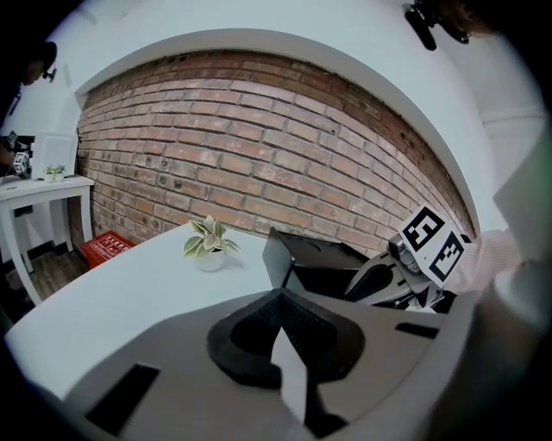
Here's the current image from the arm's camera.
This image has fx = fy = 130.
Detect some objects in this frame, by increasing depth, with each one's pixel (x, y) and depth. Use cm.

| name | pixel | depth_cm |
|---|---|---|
| potted plant | [208, 249] | 17.3 |
| black box | [292, 262] | 18.2 |

